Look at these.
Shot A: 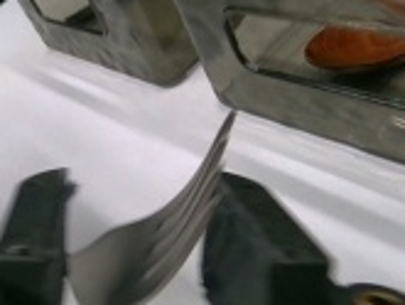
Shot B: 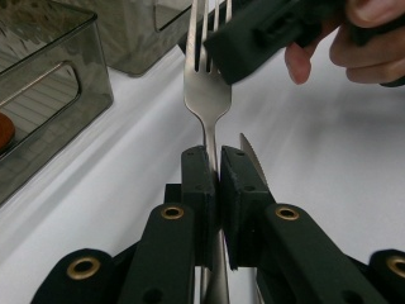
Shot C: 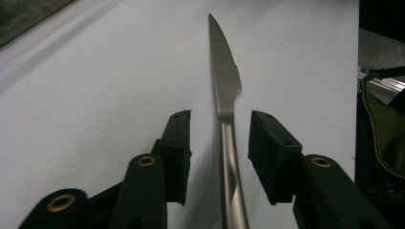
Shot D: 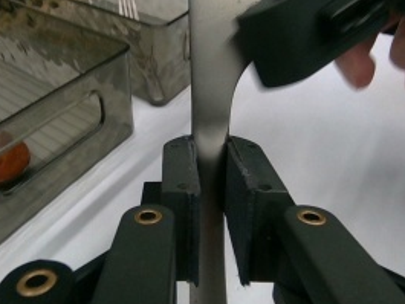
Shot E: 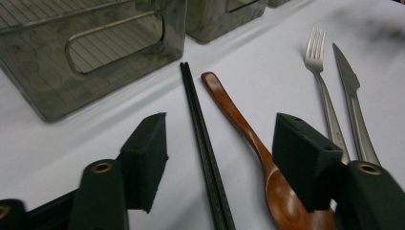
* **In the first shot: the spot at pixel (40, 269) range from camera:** 6.8 centimeters
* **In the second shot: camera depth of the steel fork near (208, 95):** 11.8 centimeters
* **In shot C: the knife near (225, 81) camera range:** 15.9 centimeters
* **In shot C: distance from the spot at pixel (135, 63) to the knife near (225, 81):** 7.1 centimeters
